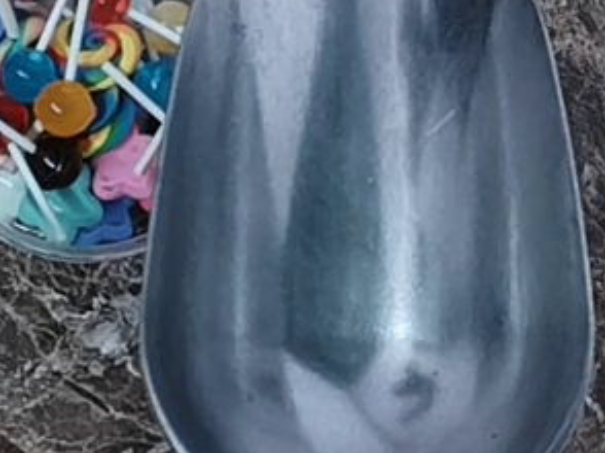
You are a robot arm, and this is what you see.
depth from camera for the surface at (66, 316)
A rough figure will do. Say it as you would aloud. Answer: Twenty-one centimetres.
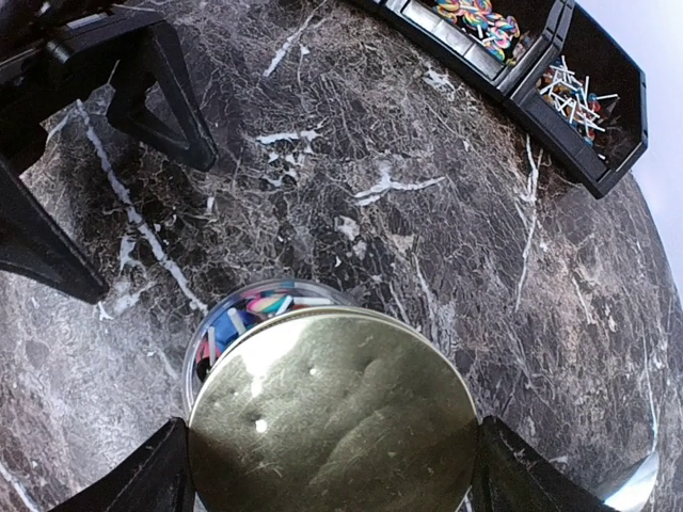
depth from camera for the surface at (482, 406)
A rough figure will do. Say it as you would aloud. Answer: Twenty-one centimetres.
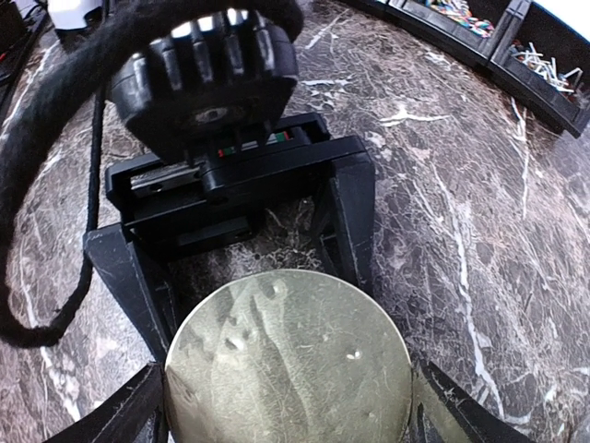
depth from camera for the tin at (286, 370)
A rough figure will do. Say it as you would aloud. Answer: Nine centimetres.
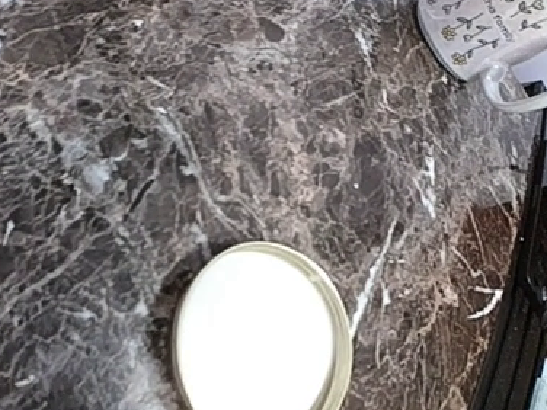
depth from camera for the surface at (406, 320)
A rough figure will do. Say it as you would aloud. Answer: Twenty-six centimetres.
